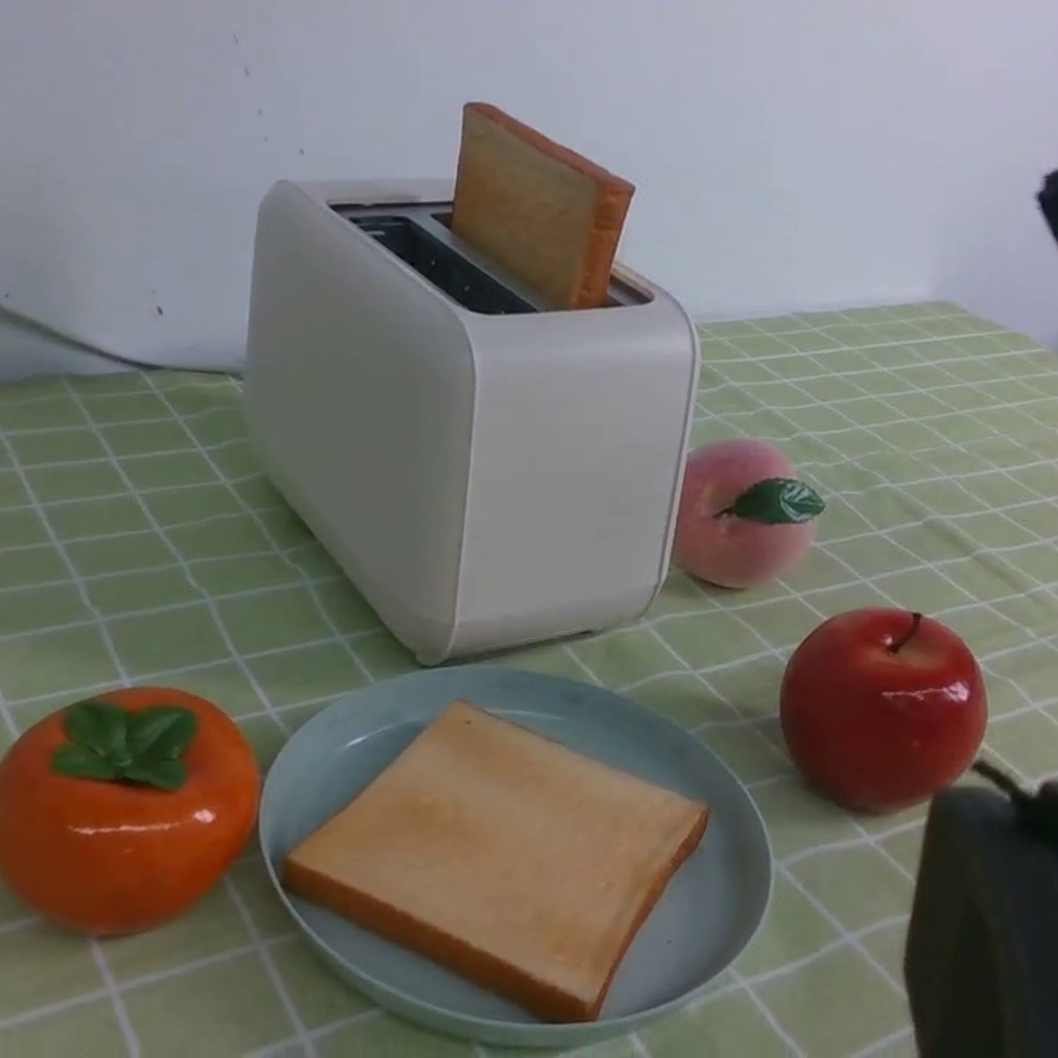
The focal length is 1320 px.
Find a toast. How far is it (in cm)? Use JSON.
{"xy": [498, 857], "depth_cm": 45.6}
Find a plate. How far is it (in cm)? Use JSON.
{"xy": [707, 916], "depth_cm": 47.4}
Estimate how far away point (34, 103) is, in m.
0.728
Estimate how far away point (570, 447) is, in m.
0.530
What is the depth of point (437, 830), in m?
0.464
